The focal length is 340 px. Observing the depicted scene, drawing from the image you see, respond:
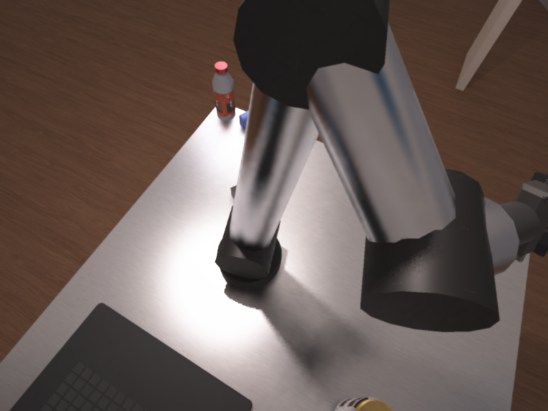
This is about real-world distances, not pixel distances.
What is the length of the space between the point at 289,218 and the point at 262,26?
595mm

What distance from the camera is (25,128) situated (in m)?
2.026

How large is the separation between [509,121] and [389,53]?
2.479m

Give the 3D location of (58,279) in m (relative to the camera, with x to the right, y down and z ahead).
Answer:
(-0.993, 0.342, 1.581)

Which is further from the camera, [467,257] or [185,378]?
[185,378]

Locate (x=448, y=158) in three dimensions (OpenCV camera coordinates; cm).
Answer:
(103.4, -27.8, 203.6)

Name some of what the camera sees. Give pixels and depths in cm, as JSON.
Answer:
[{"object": "bottle", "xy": [223, 92], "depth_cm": 86.4}]

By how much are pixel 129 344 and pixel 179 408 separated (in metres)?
0.148

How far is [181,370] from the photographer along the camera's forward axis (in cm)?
62.0

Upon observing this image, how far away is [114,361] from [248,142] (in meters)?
0.503

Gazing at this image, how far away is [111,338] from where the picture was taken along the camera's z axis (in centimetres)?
64.4

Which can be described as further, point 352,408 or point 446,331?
point 352,408

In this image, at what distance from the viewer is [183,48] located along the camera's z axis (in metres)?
2.455

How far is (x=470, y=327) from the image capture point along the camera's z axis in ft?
0.945

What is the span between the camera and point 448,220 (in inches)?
10.53

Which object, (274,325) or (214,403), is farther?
(274,325)

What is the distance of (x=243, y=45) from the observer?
240 mm

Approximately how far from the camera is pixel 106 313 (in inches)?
26.21
